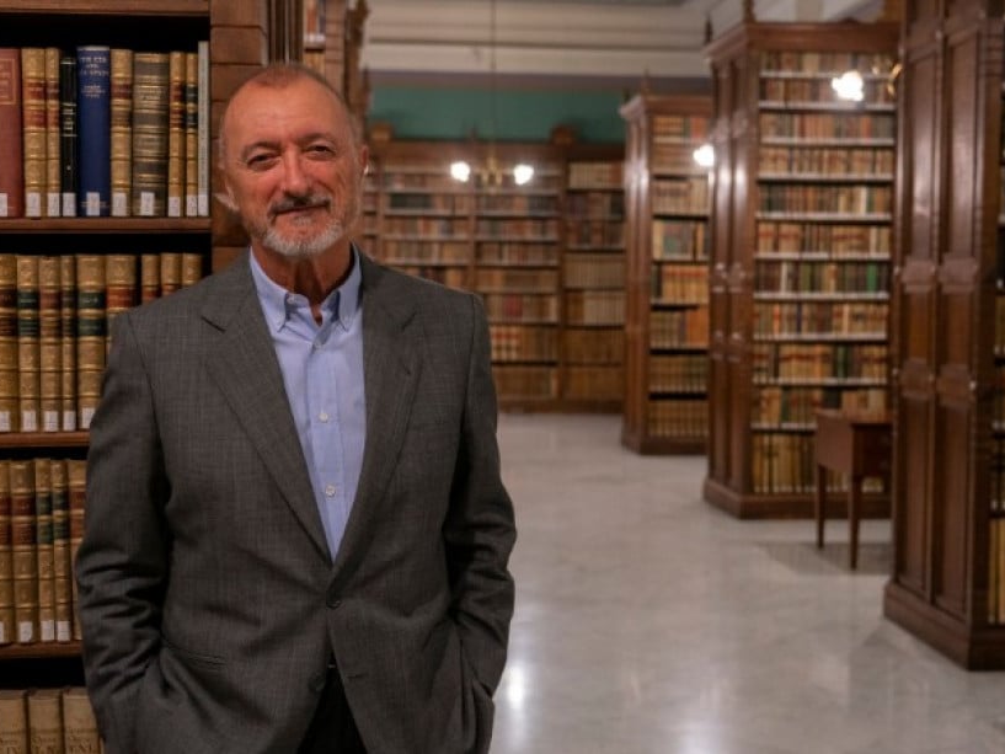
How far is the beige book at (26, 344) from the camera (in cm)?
267.6
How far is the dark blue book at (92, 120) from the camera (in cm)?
266.8
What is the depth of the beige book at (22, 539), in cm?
270.1
